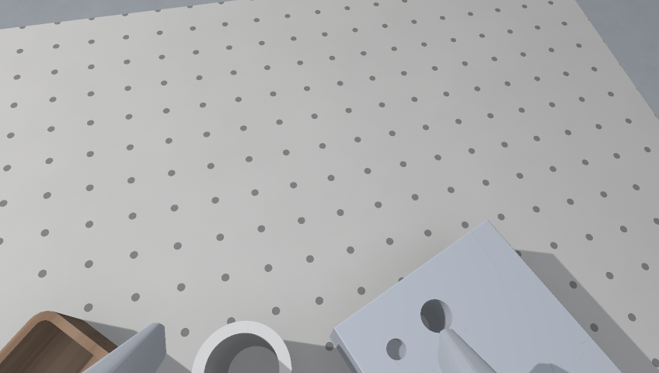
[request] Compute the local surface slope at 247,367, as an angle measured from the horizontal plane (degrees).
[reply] 0 degrees
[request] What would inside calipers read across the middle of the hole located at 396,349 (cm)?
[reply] 0.9 centimetres
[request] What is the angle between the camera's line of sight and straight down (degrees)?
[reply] 26 degrees
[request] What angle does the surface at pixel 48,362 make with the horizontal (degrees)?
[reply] 0 degrees
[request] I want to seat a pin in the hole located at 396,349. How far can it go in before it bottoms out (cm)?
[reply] 0.5 centimetres
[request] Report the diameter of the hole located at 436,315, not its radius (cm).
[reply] 1.5 centimetres
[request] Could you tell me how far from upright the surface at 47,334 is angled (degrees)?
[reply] 0 degrees
